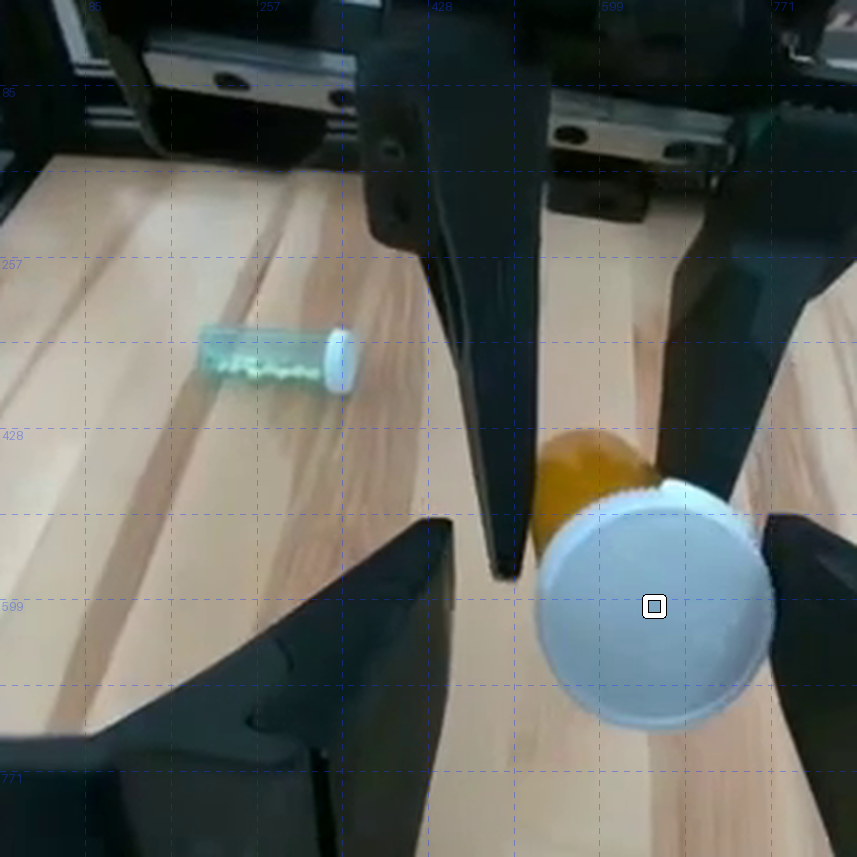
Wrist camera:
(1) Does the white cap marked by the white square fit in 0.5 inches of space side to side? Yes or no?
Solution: no
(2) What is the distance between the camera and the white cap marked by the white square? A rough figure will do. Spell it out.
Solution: four inches
